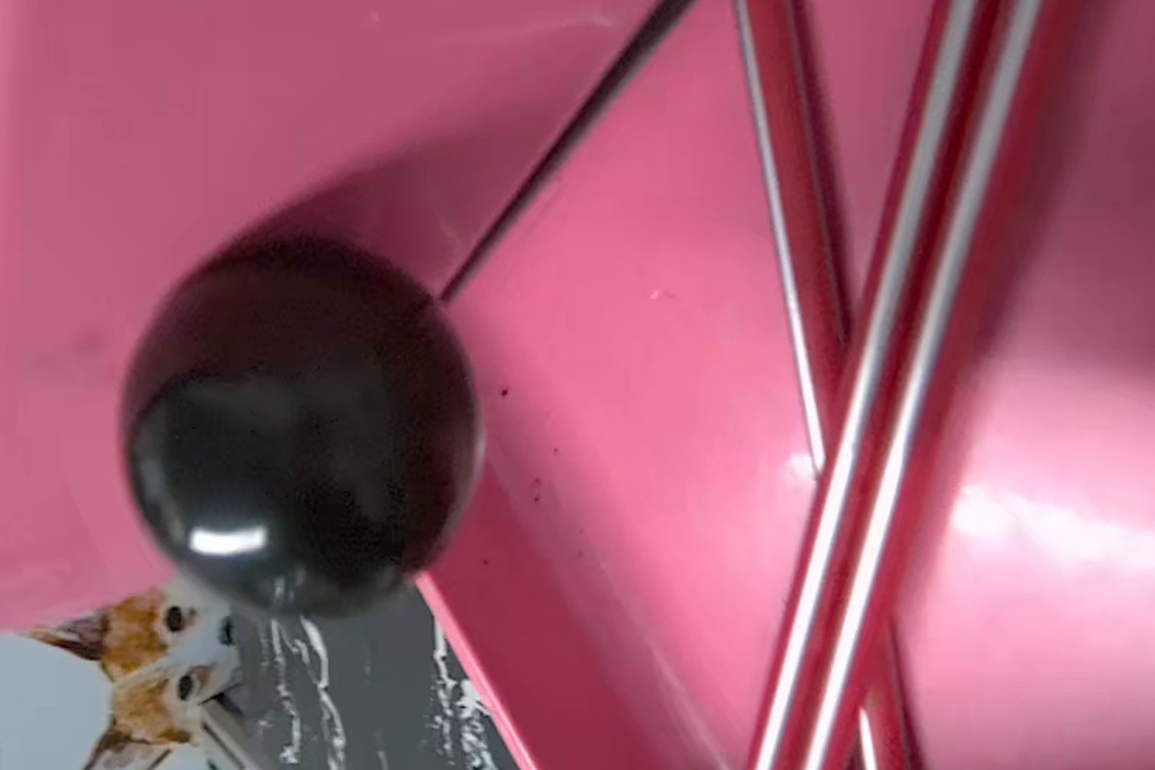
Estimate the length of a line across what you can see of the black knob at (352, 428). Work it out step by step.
Actual size ≈ 2.9 cm
Endpoints: (124, 421), (482, 433)
Size in the image = √((482 - 124)² + (433 - 421)²) = 358 px
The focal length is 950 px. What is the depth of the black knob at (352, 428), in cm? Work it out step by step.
Depth = focal length · actual size / size in the image = 950 · 2.9 / 358 = 7.7 cm
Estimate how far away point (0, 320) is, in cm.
7.4
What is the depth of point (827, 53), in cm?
12.5
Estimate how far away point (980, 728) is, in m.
0.14
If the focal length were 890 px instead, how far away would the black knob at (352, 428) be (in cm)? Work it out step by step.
Depth = focal length · actual size / size in the image = 890 · 2.9 / 358 = 7.2 cm
